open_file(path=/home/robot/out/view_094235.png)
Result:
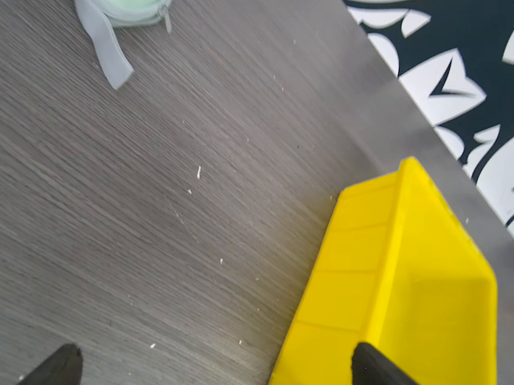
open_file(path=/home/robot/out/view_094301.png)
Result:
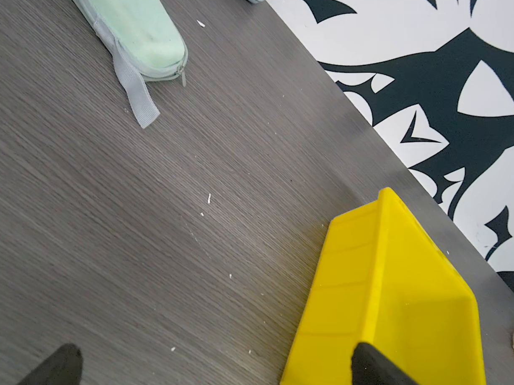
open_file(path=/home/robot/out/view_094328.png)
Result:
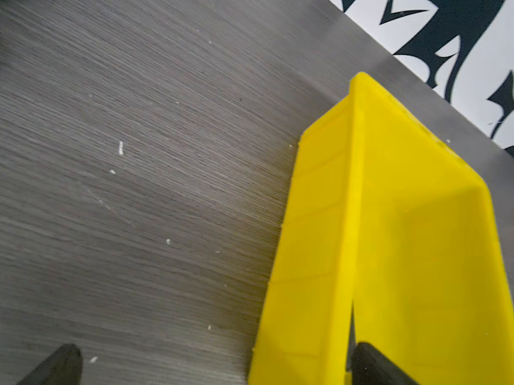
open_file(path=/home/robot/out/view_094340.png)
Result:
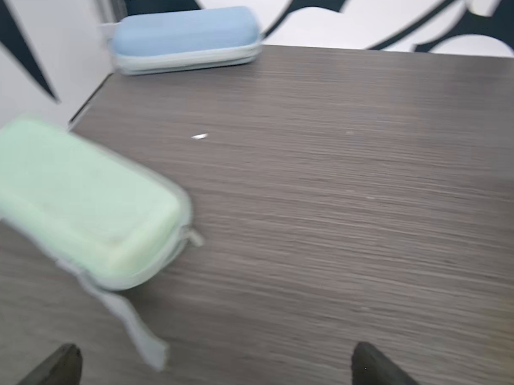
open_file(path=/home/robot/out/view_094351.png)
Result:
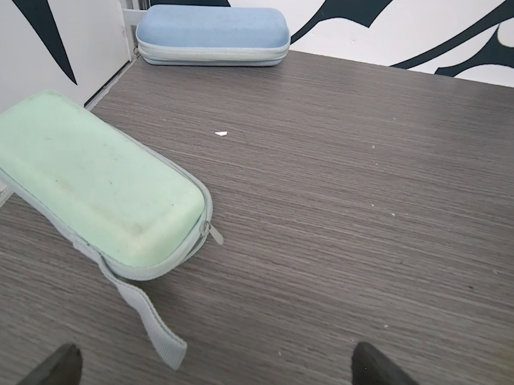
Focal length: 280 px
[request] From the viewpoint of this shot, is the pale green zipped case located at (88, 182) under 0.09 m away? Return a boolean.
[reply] False
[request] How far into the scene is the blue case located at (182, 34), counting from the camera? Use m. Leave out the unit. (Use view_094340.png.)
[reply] 0.316
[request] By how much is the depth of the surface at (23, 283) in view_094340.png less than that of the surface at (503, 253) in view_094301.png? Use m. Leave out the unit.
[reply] 0.622
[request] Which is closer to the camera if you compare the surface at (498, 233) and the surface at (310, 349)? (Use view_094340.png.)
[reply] surface at (310, 349)
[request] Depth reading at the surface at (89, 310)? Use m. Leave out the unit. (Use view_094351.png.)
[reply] 0.146
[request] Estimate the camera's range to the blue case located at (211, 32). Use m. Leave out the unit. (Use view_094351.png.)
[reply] 0.317
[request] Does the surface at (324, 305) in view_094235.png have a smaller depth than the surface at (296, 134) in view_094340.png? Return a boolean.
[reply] True
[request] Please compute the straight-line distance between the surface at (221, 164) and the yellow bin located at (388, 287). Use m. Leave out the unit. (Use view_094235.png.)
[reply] 0.148
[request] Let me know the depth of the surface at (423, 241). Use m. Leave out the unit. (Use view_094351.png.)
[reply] 0.222
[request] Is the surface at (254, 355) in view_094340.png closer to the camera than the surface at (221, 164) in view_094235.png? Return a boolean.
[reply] True
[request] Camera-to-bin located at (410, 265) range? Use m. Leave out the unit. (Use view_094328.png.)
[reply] 0.313
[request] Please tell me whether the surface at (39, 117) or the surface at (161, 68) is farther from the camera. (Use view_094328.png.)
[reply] surface at (161, 68)
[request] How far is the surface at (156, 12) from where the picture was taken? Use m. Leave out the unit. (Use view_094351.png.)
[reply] 0.320
